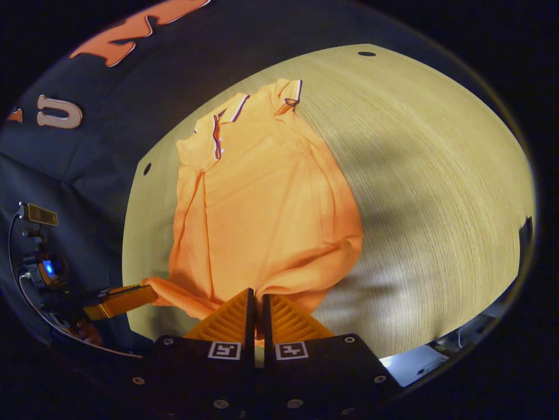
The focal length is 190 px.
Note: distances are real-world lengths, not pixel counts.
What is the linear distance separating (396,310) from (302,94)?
0.420m

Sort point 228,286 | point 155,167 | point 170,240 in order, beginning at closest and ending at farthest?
1. point 228,286
2. point 170,240
3. point 155,167

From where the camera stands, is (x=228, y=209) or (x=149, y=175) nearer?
(x=228, y=209)

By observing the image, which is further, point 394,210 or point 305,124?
point 305,124

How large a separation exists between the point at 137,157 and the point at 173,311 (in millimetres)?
717

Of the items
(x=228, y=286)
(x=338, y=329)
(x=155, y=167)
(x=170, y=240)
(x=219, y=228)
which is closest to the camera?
(x=338, y=329)

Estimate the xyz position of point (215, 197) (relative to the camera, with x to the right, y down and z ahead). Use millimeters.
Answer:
(-104, -24, 291)

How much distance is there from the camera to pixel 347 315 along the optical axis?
0.531 ft

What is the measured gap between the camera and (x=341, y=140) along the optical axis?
238 millimetres

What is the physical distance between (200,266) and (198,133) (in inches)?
13.95

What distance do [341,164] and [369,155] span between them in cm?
4.1

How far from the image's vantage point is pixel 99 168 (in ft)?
1.666

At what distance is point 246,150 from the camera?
0.304 metres

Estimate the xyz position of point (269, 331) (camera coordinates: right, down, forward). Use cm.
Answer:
(-0.3, 7.8, 8.6)

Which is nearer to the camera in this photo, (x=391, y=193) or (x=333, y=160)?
(x=391, y=193)

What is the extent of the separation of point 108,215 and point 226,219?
87.5 centimetres

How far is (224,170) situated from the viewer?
30.8 cm

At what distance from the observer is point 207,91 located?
0.461m

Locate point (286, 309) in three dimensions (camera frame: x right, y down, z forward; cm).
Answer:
(0.7, 7.7, 11.2)

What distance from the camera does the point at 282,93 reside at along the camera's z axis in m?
0.320

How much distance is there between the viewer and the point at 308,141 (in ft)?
0.837

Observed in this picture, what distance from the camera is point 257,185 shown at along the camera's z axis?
26.5 cm

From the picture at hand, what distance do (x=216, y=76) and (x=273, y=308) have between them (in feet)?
2.127
